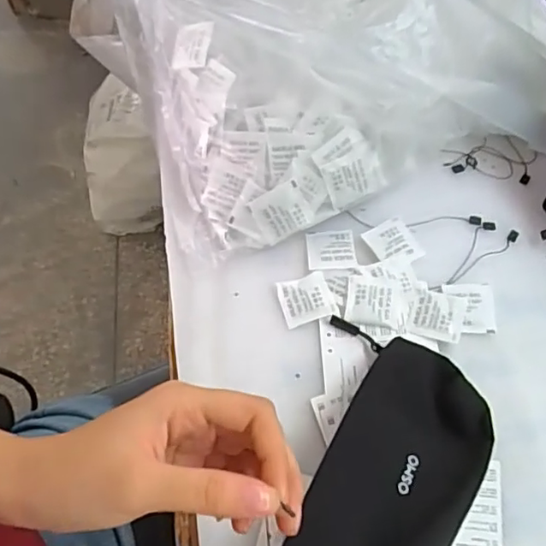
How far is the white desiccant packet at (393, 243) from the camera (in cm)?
47.4
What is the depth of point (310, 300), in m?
0.441
